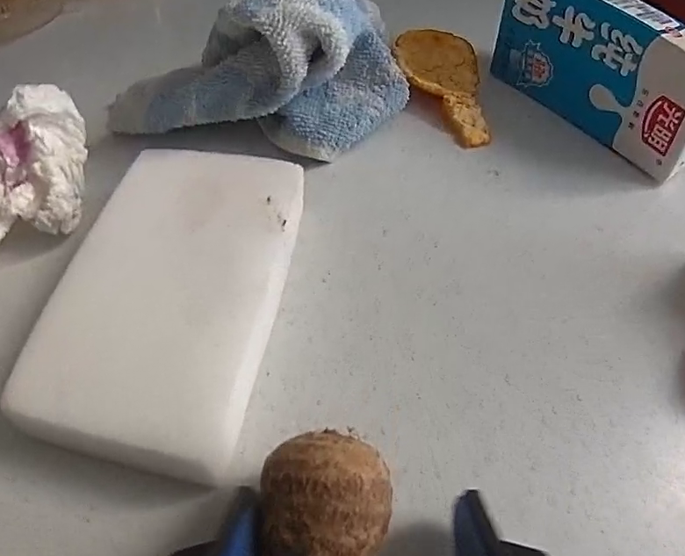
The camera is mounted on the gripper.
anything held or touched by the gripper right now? Nothing clearly gripped; a round brown root is by the left finger
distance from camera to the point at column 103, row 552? 111 mm
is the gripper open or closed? It's open, with a wide gap between the fingers.
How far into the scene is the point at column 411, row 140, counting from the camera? 216 mm
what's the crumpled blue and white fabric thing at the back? a small terry towel or cloth
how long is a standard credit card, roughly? about 8.5 cm
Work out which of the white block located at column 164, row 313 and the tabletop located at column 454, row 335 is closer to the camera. the white block
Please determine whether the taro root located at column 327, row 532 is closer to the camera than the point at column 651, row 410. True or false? true
